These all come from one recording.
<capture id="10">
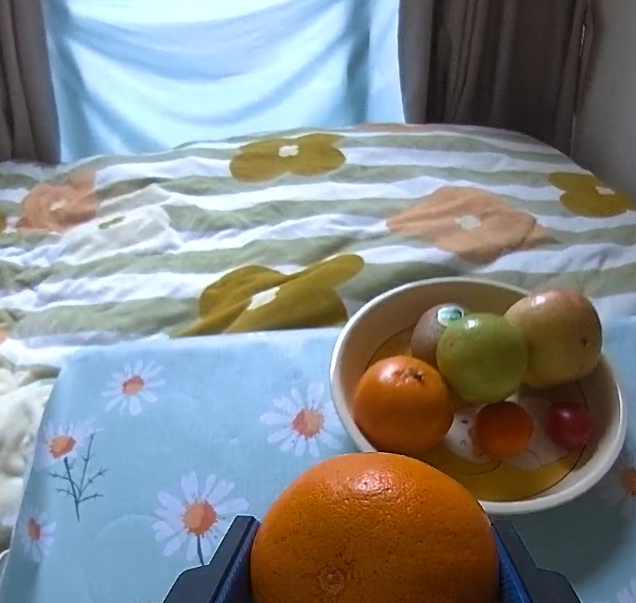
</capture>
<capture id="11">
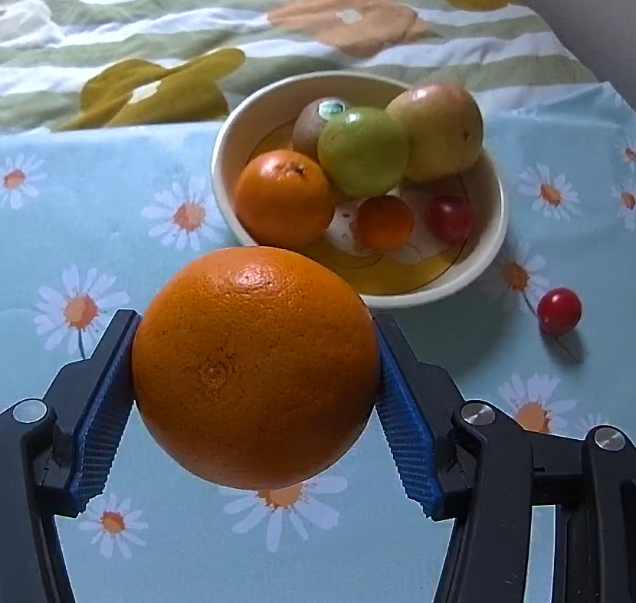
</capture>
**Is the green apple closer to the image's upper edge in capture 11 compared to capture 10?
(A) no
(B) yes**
B

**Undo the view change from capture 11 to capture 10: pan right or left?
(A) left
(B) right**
B

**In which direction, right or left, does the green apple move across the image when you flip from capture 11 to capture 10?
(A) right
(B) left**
A

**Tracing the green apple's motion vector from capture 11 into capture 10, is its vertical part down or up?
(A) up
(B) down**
B

